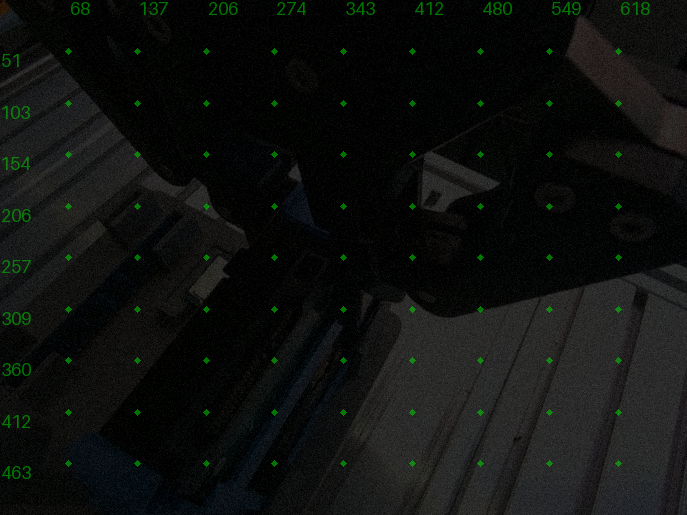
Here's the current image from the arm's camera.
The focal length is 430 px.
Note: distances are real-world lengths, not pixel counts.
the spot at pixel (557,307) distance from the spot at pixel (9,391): 32.8 cm
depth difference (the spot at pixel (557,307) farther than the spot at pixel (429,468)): 5.6 cm
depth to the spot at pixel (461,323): 27.7 cm
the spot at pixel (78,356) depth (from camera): 24.5 cm
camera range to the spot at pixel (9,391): 21.8 cm
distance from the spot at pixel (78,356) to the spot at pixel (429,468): 21.0 cm
